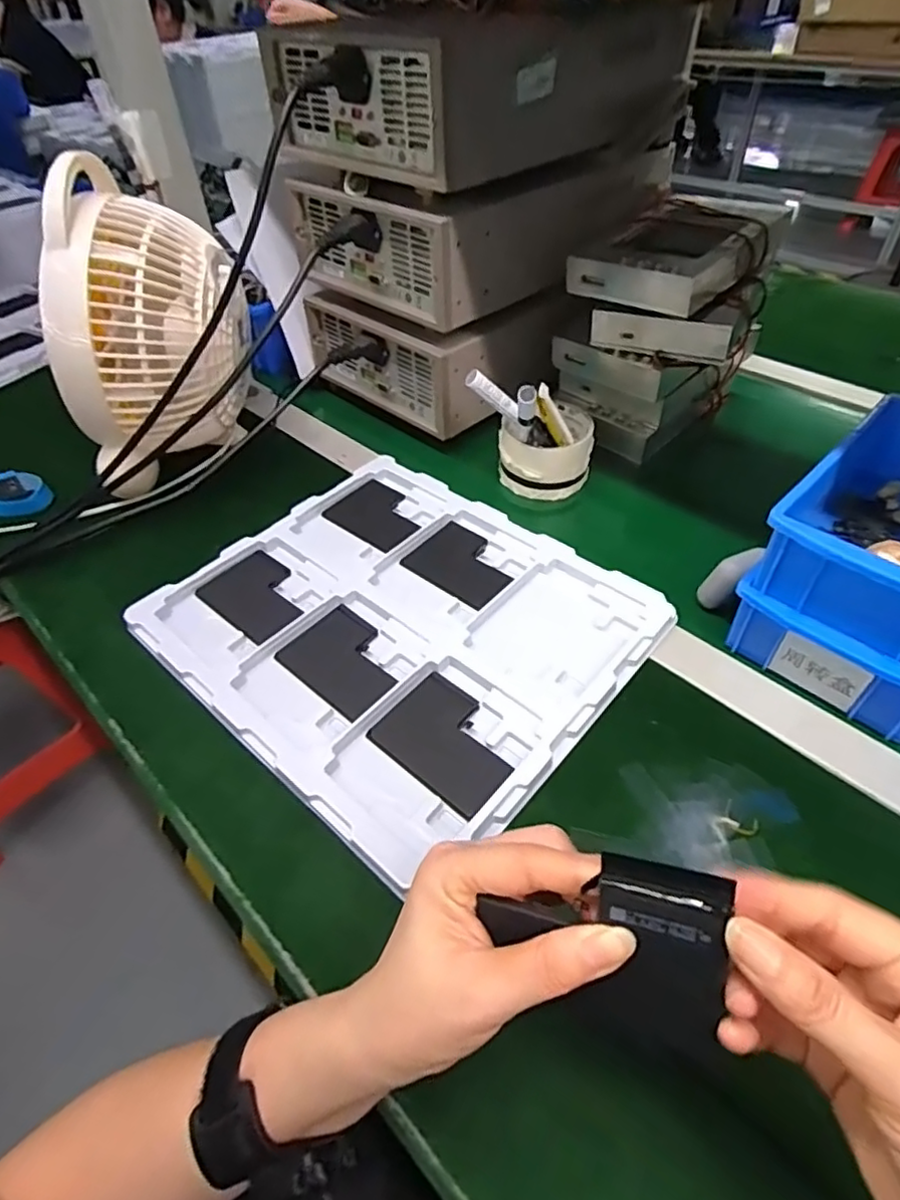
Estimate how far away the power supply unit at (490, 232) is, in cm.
61.8
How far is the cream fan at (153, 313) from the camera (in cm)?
52.4
